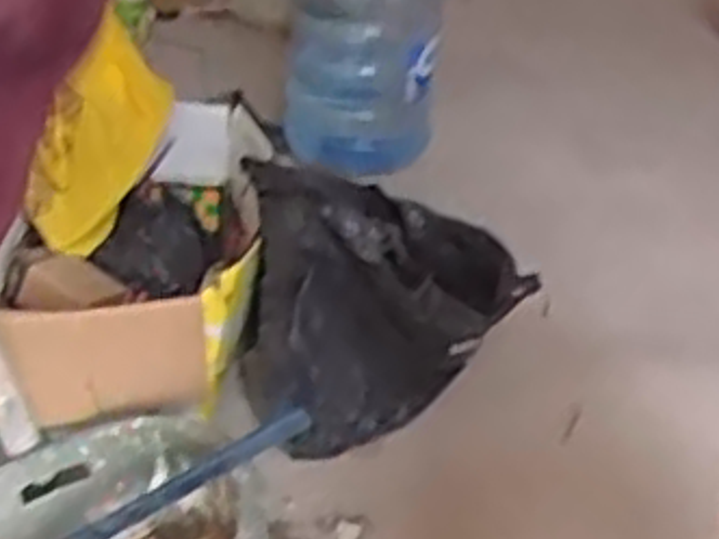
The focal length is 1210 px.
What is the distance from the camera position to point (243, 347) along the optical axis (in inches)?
57.49

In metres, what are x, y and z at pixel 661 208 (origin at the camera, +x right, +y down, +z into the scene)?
(0.637, -0.127, 2.658)

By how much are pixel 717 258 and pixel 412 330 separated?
1.268 metres

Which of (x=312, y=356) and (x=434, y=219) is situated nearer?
(x=312, y=356)

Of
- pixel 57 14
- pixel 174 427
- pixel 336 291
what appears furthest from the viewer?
pixel 336 291

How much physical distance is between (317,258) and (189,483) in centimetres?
33.6

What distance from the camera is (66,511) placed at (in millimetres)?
1238

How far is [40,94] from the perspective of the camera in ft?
1.037

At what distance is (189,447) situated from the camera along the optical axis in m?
1.205

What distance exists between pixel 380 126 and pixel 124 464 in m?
0.979

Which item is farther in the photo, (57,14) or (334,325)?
(334,325)

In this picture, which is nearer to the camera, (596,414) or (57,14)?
(57,14)

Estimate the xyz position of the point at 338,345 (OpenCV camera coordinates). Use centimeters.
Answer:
(-2.5, 8.9, 142.4)

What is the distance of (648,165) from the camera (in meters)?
2.739

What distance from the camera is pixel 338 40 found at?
2.026 meters

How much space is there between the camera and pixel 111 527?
1.136m

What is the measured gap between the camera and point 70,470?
1.261 metres

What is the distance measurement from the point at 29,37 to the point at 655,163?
2553 millimetres

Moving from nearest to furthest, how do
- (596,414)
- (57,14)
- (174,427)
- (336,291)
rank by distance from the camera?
(57,14) → (174,427) → (336,291) → (596,414)

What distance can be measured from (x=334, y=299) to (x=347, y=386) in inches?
4.45

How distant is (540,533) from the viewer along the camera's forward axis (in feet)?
4.447

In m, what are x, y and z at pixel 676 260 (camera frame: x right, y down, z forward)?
(0.651, -0.016, 2.584)

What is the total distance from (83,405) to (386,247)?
0.378 m
